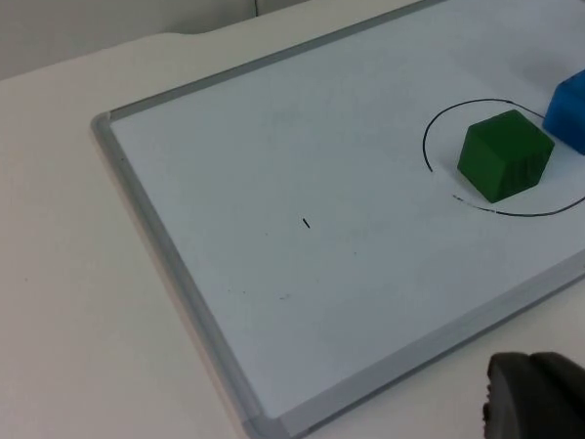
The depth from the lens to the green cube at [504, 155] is 47.8 cm.
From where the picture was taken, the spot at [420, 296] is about 45.3 cm away.
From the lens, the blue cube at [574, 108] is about 51.3 cm away.
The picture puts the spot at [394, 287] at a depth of 45.9 cm.
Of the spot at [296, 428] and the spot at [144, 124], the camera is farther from the spot at [144, 124].
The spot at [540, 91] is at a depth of 60.9 cm.
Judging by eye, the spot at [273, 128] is 59.2 cm from the camera.
